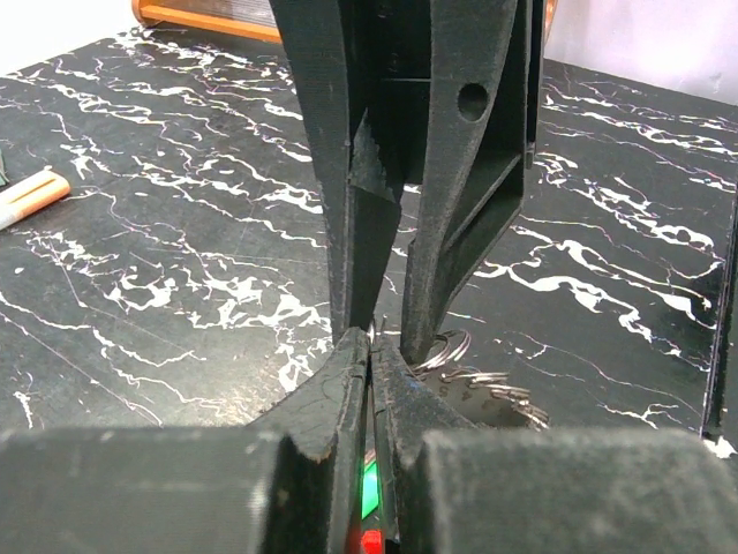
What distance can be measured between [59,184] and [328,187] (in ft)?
1.06

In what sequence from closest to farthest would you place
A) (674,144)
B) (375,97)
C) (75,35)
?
(375,97) → (674,144) → (75,35)

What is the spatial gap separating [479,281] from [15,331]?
0.29 meters

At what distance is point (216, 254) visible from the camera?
349 mm

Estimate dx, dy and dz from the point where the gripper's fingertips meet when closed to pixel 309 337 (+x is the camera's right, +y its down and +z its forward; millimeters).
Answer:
(-36, 17, 152)

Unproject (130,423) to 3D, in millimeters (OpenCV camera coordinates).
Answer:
(-124, 76, 259)

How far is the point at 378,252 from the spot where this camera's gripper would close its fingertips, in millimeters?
41

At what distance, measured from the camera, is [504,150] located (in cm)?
14.8

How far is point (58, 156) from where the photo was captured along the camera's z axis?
43.0 centimetres

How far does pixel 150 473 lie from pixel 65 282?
0.35 m

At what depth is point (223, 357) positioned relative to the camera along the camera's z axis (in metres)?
0.29

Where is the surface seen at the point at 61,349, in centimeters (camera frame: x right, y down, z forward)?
(-17.9, 4.2, 29.0)

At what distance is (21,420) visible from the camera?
25.8cm

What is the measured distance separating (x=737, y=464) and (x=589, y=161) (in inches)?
11.10

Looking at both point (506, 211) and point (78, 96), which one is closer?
point (506, 211)

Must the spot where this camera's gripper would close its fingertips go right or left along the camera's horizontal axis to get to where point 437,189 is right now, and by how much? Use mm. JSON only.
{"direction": "right", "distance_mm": 18}

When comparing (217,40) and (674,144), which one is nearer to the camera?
(674,144)

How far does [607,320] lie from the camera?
1.036 feet

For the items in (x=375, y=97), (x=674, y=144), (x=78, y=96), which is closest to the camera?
(x=375, y=97)

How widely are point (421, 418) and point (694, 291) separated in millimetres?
334

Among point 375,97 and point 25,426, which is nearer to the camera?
point 375,97

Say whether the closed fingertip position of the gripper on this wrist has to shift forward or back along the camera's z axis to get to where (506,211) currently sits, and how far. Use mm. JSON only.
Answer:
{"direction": "forward", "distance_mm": 24}

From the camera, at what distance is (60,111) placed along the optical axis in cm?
48.5

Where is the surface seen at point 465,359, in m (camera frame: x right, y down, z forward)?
(0.057, 0.048, 0.292)

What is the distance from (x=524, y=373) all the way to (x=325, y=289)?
135mm

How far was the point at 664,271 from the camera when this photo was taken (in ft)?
1.14

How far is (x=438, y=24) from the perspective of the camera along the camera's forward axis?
11.7cm
